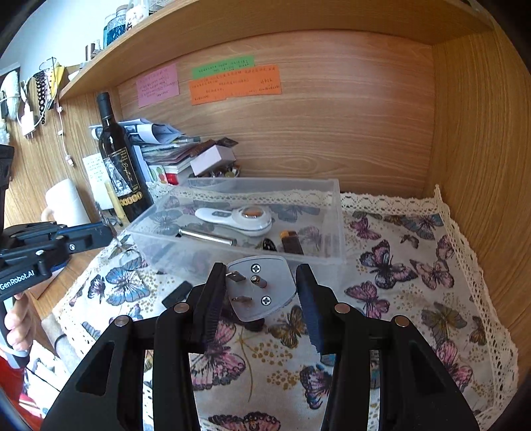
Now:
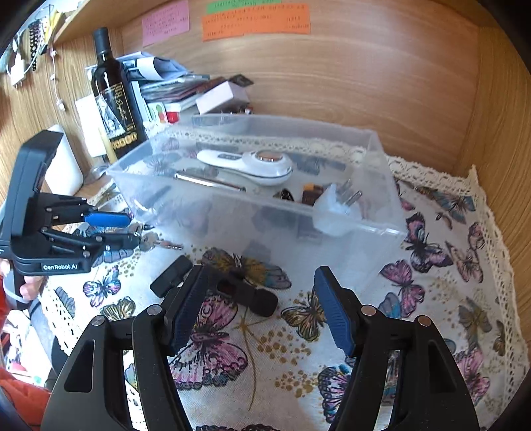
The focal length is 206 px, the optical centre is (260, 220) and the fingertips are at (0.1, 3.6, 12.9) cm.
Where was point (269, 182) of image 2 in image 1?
[255, 234]
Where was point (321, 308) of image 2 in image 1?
[298, 323]
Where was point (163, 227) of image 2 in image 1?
[173, 272]
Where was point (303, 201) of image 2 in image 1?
[283, 246]
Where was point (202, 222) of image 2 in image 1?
[203, 268]
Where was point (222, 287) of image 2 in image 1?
[224, 313]
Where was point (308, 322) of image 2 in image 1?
[288, 334]
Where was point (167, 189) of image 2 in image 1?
[173, 243]
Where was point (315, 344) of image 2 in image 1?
[295, 350]
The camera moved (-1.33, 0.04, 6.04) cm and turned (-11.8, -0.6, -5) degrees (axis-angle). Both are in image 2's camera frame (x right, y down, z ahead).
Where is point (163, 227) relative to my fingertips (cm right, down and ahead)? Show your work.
Match in image 1: (173, 272)
Lens distortion: too large to triangulate
Depth ≈ 19.5 cm
Right of the camera ≈ -10.0 cm
Down from the camera ≈ 0.7 cm
Offset = (right, down, depth) − fingertips = (-10.0, 0.7, 19.5) − (0.1, 3.6, 12.9) = (-10.1, -2.9, 6.6) cm
Between the fingers? no
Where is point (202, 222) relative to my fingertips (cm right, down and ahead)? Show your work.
Match in image 1: (203, 268)
Lens distortion: small
Corrected for the turn = (203, 268) rotated by (11.8, 0.6, 5) degrees = (205, 220)
Parallax in x = 205 − 202 = 3 px, too small to triangulate
Depth ≈ 15.9 cm
Right of the camera = (x − centre x) × depth / focal length = (202 − 260) × 15.9 / 206 = -4.5 cm
Down from the camera = (y − centre y) × depth / focal length = (222 − 220) × 15.9 / 206 = 0.2 cm
Offset = (right, down, depth) − fingertips = (-4.5, 0.2, 15.9) − (0.1, 3.6, 12.9) = (-4.6, -3.4, 3.0) cm
Between the fingers? no
